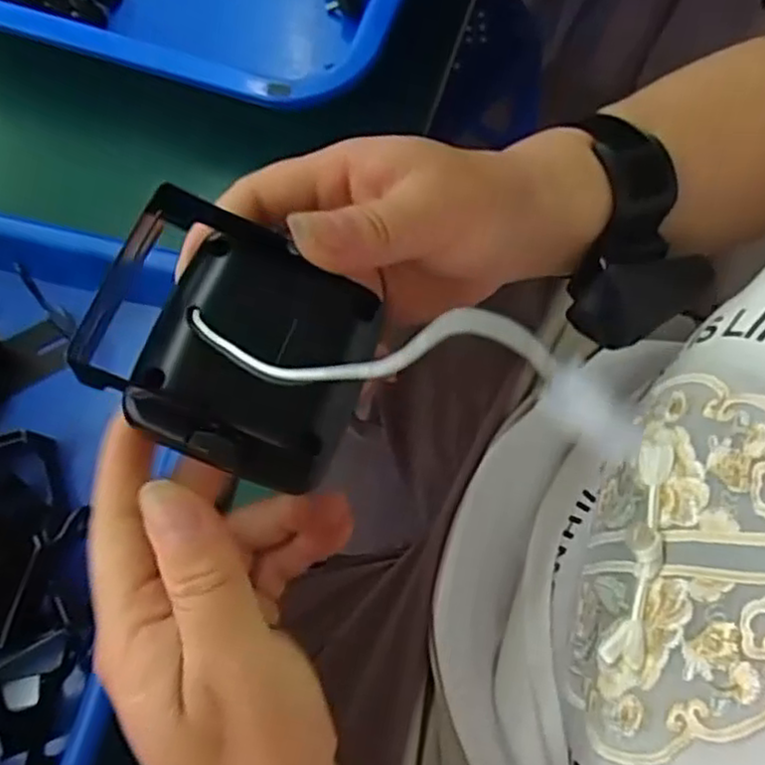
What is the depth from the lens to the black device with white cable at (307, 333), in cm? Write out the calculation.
Edge pixels: (116, 258), (629, 460)
Actual size across the line of sight ≈ 15.5 cm
Size in the image = √((629 − 116)² + (460 − 258)²) = 551 px
Focal length ≈ 700 px
Distance = focal length × actual size ÷ size in the image = 700 × 15.5 ÷ 551 = 19.7 cm
